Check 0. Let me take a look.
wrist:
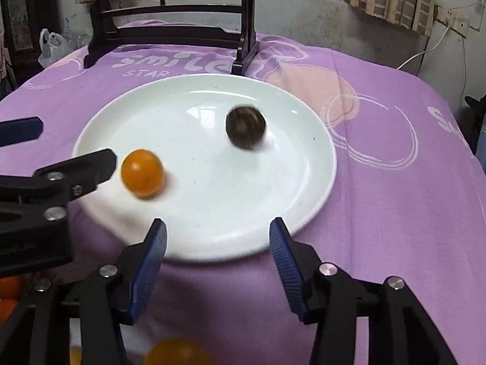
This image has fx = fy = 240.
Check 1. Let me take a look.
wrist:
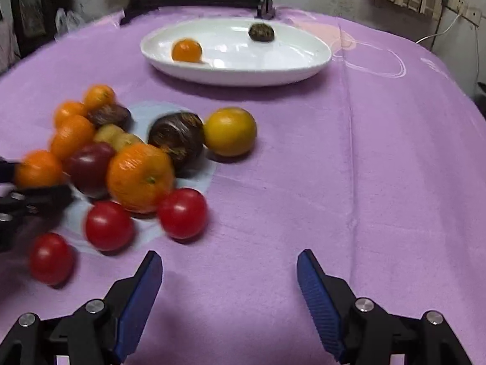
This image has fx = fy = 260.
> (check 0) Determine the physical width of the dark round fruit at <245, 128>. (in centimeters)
Around 4.0 centimetres across.
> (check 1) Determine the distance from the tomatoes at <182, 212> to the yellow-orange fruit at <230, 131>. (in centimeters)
Roughly 6.9 centimetres.
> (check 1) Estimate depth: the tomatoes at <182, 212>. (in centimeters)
Roughly 14.0 centimetres.
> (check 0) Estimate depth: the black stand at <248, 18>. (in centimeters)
It's roughly 34.7 centimetres from the lens.
